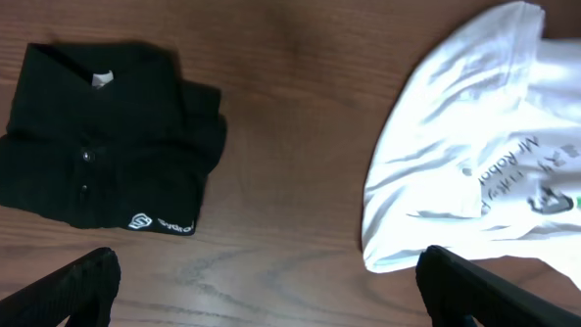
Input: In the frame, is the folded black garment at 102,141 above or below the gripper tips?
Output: Above
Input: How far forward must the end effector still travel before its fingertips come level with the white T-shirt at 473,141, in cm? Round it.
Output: 31 cm
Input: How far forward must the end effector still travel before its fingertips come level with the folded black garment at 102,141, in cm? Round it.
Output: 23 cm
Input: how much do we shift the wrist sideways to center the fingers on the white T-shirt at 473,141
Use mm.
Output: Right: 270 mm
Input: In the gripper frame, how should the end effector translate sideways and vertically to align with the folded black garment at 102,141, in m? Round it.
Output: Left: 0.18 m / down: 0.07 m
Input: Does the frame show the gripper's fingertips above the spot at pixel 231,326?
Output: Yes
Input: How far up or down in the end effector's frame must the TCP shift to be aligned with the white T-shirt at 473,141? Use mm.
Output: Down: 100 mm
